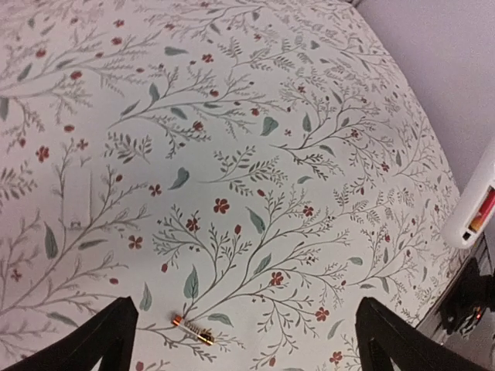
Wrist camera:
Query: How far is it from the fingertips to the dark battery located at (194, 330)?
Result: Estimated at 159 millimetres.
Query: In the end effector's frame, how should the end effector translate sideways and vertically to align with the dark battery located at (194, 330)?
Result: Move 48 millimetres left and 131 millimetres down.
